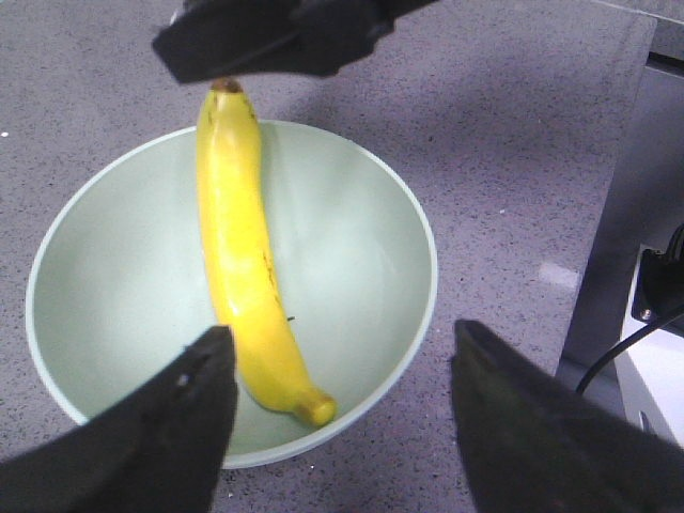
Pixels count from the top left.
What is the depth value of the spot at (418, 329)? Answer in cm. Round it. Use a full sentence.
The spot at (418, 329) is at a depth of 24 centimetres.
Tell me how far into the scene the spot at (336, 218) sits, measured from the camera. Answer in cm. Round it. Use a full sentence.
Measured from the camera, the spot at (336, 218) is 33 centimetres away.
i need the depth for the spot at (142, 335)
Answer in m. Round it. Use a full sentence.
The camera sees the spot at (142, 335) at a depth of 0.29 metres.
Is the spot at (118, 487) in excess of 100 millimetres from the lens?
no
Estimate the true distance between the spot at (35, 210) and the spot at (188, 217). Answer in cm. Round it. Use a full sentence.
The distance from the spot at (35, 210) to the spot at (188, 217) is 13 centimetres.
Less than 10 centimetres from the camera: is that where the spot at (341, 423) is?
no
